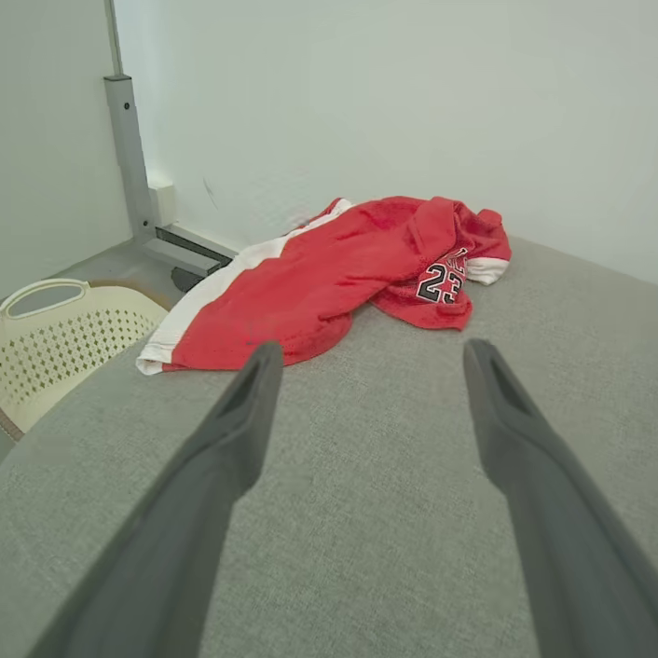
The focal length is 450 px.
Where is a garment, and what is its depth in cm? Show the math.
Location: (340, 277)
Edge pixels: (170, 311), (508, 242)
Size in the image = √((508 - 170)² + (311 - 242)²) = 345 px
True size ≈ 28.7 cm
Distance = focal length · true size / size in the image = 450 · 28.7 / 345 = 37.4 cm
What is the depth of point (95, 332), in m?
0.709
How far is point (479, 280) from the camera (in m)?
0.390
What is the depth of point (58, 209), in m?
0.766
